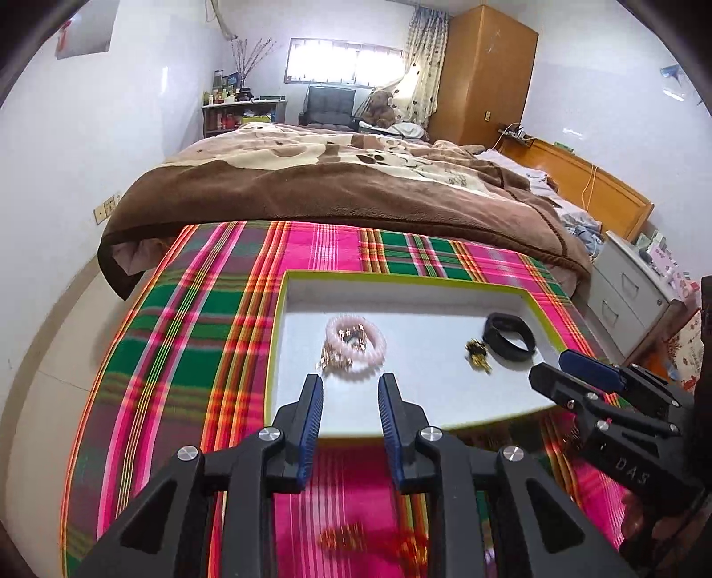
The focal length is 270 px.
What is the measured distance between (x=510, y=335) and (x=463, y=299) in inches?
2.65

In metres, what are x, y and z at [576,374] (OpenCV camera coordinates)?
(0.166, 0.047, 0.149)

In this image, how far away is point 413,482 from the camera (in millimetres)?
63

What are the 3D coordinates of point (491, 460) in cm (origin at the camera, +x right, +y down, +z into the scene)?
(4.0, 4.4, 6.4)

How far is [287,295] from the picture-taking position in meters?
0.245

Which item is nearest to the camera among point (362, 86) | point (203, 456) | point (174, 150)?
point (203, 456)

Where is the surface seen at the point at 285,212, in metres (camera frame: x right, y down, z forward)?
(-0.163, -0.237, 0.612)

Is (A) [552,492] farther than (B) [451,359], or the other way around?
(B) [451,359]

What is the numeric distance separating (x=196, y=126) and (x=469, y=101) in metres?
2.271

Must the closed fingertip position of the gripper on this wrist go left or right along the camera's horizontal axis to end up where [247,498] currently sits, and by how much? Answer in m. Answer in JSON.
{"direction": "left", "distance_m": 0.025}

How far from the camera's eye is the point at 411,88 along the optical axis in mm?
1989

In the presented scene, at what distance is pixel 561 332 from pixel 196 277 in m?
0.453

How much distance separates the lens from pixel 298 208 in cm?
62.0

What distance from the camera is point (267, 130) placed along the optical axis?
3.783 feet

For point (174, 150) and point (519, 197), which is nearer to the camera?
point (519, 197)

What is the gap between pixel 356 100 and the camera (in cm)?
209.8

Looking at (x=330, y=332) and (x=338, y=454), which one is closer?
(x=338, y=454)

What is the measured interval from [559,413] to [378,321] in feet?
0.679

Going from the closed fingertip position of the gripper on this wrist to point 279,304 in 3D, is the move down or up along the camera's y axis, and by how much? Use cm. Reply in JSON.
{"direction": "up", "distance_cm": 4.0}

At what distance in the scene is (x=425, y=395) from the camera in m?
0.201

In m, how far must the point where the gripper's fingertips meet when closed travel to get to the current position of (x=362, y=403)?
0.069

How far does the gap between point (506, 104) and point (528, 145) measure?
46.0cm

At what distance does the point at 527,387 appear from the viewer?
8.50 inches

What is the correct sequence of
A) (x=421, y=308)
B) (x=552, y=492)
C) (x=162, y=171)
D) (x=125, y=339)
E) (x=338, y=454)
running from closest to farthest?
(x=552, y=492) → (x=338, y=454) → (x=125, y=339) → (x=421, y=308) → (x=162, y=171)

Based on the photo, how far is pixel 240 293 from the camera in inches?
10.11

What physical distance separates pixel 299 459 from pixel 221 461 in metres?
0.024

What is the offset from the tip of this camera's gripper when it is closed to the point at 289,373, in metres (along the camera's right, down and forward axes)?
(-0.048, 0.012, 0.070)
